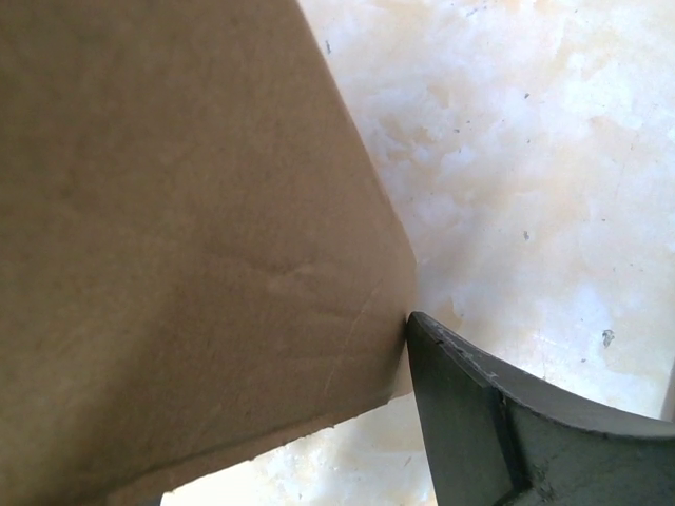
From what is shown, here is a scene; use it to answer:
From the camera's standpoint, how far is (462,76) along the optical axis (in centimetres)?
18.4

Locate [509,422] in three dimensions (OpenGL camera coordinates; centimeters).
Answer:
(2.8, -2.8, -7.7)

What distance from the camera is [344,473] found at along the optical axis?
0.173 m

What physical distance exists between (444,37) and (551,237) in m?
0.091

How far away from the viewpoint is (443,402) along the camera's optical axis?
111 mm

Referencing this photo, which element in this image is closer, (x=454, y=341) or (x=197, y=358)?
(x=197, y=358)

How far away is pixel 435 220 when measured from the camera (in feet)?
0.588

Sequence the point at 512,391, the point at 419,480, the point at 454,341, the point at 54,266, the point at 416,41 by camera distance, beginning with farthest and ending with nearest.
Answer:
1. the point at 416,41
2. the point at 419,480
3. the point at 454,341
4. the point at 512,391
5. the point at 54,266

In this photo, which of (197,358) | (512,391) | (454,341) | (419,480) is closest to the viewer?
(197,358)

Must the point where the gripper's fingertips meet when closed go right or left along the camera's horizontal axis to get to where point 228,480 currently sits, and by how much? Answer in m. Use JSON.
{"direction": "left", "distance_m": 0.031}

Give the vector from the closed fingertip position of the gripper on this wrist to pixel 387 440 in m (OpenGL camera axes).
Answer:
(0.032, -0.049, -0.024)

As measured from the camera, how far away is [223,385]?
71 mm

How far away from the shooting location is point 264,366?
0.264ft

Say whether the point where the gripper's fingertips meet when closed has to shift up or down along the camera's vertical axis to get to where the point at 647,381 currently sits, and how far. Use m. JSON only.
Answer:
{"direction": "down", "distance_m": 0.022}

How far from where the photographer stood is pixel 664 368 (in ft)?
0.522

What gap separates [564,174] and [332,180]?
0.118m

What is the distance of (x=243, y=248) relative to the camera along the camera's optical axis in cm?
6.9

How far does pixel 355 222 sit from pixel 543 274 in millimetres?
95

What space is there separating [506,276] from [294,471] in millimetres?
110

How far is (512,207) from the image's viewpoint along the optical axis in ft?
0.573

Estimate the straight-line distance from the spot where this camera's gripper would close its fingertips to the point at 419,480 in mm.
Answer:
78

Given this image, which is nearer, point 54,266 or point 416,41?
point 54,266

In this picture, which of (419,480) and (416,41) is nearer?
(419,480)

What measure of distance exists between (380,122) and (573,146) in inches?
2.86

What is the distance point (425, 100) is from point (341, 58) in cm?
4.1

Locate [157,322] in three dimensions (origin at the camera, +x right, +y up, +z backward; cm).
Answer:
(-2.3, -0.9, -5.6)

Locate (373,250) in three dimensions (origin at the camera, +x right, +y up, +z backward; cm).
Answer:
(1.0, 0.1, -12.3)
